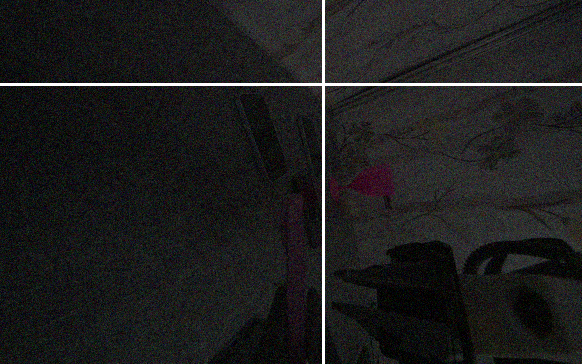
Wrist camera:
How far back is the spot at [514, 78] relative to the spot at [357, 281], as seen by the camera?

42.3 cm

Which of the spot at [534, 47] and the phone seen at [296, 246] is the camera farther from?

The spot at [534, 47]

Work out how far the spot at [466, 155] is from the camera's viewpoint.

64.4 cm

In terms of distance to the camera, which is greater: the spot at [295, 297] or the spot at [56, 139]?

The spot at [56, 139]

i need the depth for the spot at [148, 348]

17.6 cm

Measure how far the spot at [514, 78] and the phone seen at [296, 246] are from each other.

86.6 cm

